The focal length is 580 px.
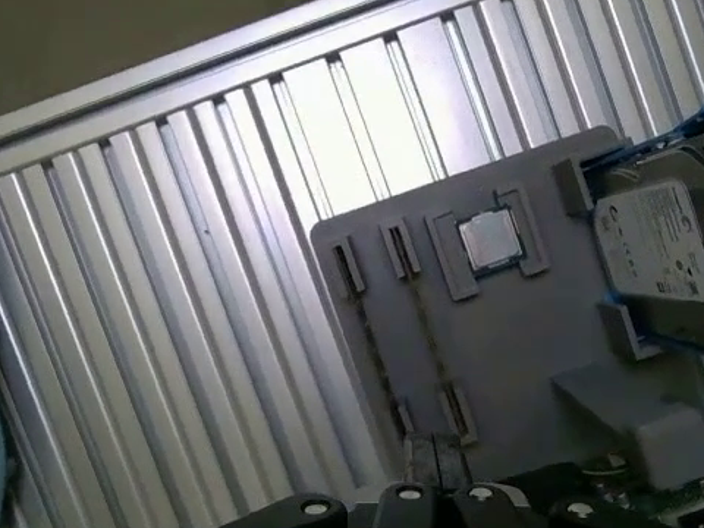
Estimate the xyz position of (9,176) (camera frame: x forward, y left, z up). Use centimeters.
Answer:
(38.9, 22.1, 5.6)

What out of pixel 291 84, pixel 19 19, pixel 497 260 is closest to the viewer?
pixel 497 260

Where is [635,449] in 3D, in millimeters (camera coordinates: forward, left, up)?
(237, -121, -79)

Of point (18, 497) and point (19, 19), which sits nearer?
point (18, 497)

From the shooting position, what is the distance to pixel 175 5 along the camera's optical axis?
110.2cm

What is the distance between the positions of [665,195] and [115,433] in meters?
0.359

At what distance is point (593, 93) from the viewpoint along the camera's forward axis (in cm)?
36.7

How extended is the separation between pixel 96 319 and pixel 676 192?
0.348m

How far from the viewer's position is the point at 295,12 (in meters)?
0.376

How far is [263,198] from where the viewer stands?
0.381m

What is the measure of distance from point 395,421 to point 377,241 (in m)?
0.113

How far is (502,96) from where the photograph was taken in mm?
370

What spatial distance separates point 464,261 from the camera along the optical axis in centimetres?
35.7

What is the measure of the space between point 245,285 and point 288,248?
3.7cm

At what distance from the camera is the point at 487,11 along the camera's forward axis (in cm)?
37.0

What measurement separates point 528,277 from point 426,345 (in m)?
0.079

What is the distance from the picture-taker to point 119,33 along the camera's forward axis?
43.64 inches

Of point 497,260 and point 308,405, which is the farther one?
point 308,405

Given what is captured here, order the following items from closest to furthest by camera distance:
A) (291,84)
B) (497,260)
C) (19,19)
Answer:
(497,260) < (291,84) < (19,19)

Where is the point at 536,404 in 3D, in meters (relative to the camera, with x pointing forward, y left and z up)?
(0.366, -0.119, -0.091)

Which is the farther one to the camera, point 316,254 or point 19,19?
point 19,19

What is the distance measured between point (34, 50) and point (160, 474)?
1037mm

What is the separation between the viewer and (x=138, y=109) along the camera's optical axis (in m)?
0.383
